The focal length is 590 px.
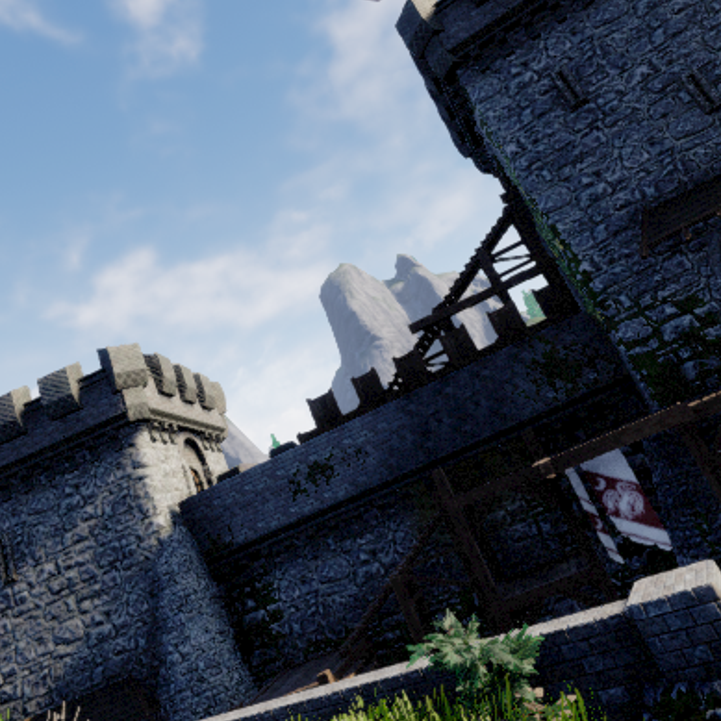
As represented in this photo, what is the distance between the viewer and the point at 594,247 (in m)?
19.4

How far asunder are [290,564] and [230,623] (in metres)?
3.40

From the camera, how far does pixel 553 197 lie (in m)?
20.0

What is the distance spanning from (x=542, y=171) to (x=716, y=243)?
571 cm

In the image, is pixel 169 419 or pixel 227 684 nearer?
pixel 227 684

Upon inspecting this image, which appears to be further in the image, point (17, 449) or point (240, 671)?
point (17, 449)

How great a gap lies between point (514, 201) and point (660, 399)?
30.2 feet

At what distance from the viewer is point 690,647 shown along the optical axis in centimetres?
723

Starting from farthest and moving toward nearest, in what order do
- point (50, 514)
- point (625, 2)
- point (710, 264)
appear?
1. point (50, 514)
2. point (625, 2)
3. point (710, 264)

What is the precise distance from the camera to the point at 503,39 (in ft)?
68.1

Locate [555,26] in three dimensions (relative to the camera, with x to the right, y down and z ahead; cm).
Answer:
(686, -1188, 2041)

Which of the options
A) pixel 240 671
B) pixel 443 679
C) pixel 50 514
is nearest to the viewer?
pixel 443 679

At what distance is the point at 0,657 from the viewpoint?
22.9 m

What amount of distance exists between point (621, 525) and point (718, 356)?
6.03 metres

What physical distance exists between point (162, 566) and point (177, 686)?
3.95m

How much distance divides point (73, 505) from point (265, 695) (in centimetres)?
1074

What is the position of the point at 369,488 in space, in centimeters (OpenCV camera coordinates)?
(27, 465, 2266)

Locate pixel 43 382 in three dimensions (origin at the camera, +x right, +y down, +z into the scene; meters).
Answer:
(-13.05, 0.85, 23.81)

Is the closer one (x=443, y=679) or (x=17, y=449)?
(x=443, y=679)

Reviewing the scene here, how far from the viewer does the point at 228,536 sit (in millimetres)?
24036

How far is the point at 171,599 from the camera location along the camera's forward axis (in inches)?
875

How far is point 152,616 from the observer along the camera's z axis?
2253 centimetres

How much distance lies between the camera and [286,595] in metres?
23.6
